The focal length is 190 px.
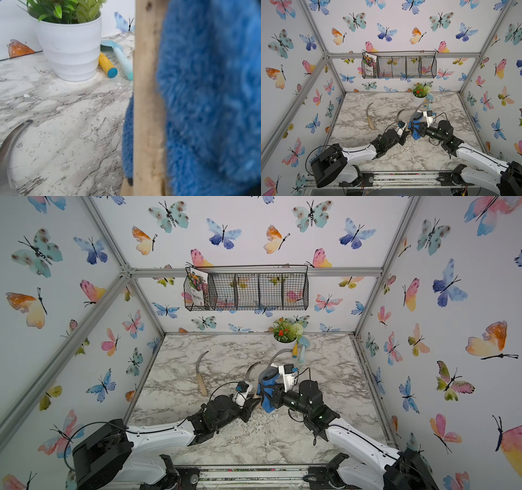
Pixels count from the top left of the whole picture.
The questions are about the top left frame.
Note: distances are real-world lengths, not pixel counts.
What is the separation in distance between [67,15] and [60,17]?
0.030 metres

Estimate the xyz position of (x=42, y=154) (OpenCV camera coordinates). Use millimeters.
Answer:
(-129, 80, 287)

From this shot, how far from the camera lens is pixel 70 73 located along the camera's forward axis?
410mm

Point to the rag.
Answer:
(216, 101)

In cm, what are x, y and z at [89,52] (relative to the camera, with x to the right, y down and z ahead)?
(-7.6, -8.0, 39.6)

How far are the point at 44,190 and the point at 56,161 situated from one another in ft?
0.142

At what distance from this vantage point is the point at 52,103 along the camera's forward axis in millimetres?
374

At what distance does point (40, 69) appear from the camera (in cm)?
45.5

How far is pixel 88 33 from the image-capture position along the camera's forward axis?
0.370 m

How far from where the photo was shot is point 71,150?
0.962 ft

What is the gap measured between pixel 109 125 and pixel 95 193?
0.118 meters

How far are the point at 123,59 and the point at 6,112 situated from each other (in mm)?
247

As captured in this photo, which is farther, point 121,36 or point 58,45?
point 121,36

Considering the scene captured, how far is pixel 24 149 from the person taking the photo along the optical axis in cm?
29.3

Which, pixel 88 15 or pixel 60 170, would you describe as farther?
pixel 88 15

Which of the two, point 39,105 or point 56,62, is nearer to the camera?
point 39,105

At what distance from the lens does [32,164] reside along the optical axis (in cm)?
27.4

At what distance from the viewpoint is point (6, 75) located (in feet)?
1.421
